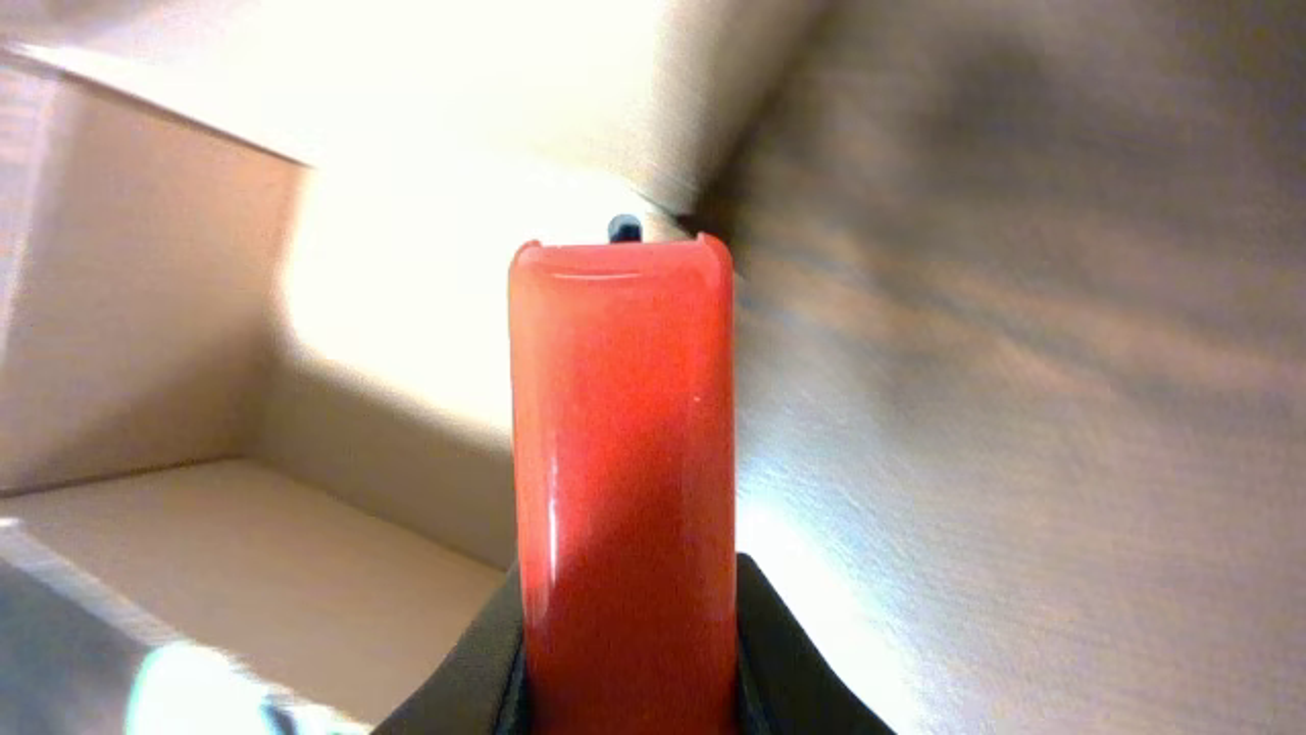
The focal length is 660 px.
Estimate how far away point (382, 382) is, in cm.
27.4
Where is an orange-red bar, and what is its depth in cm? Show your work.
Pixel: (623, 380)
Opposite edges: (517, 486), (733, 484)
Apparent span = √((733 - 517)² + (486 - 484)²) = 216 px
True span ≈ 2.1 cm
Distance from the camera = focal length · true span / apparent span = 660 · 2.1 / 216 = 6.4 cm
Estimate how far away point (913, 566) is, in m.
0.214
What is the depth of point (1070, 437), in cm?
20.1
